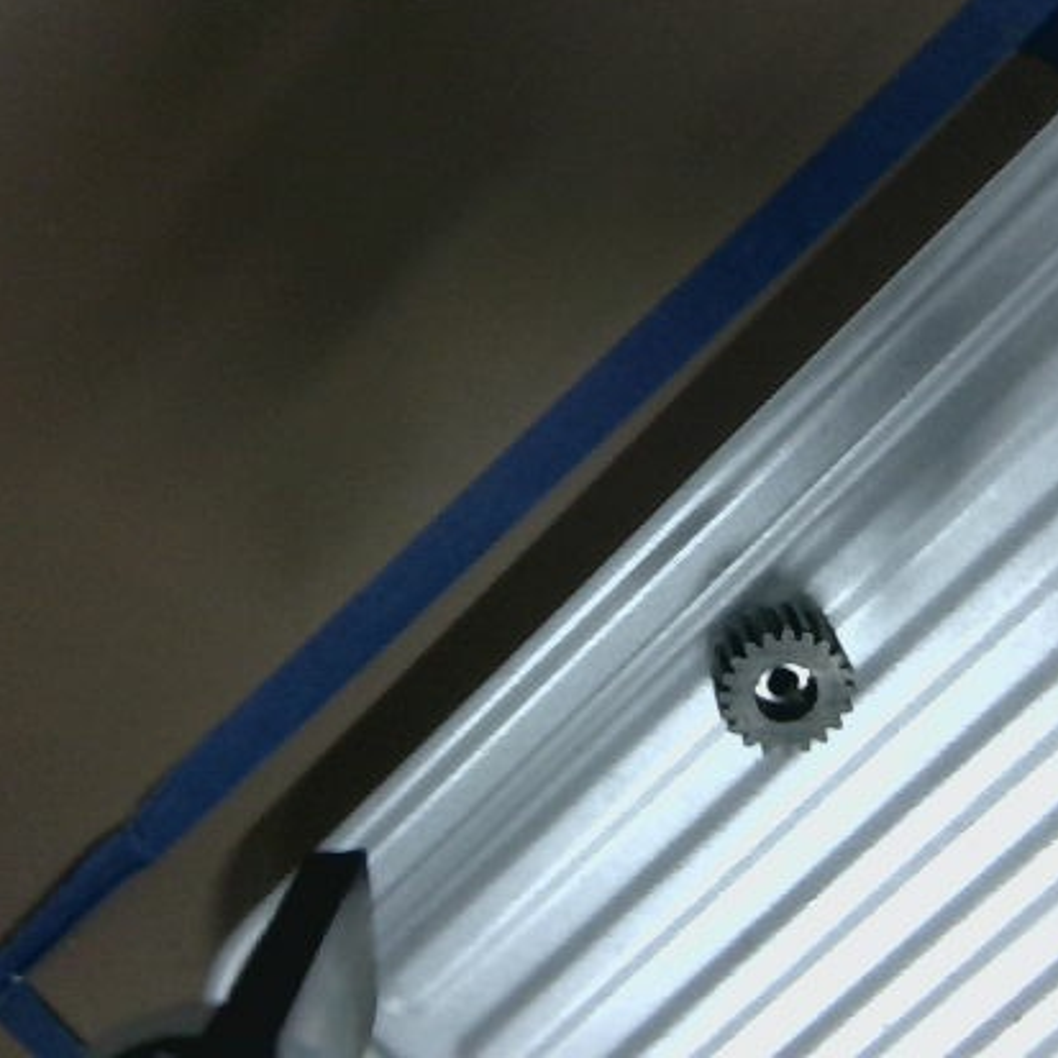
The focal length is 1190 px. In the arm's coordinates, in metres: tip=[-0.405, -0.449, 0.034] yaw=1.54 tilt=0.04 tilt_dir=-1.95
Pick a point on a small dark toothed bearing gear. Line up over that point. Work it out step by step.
Small dark toothed bearing gear: at (782, 675)
Going straight down, the gripper lands at: (719, 770)
Error right in the picture ≈ 0.009 m
Error up in the picture ≈ 0.017 m
Picture right, in the arm's axes = (cos(yaw), sin(yaw)) = (cos(1.54), sin(1.54)) = (0.031, 1.000)
Picture up, in the arm's axes = (-sin(yaw), cos(yaw)) = (-1.000, 0.031)
Move = error right * picture right + error up * picture up = 0.009 * (0.031, 1.000) + 0.017 * (-1.000, 0.031) = (-0.017, 0.010) m
Goal = tip + move = (-0.405, -0.449) + (-0.017, 0.010) = (-0.422, -0.439) m
Distance to move = sqrt((-0.017)^2 + 0.010^2) = 0.01972 m
Lined up before moving (within 0.02 m)? 0.01972 < 0.02, so yes
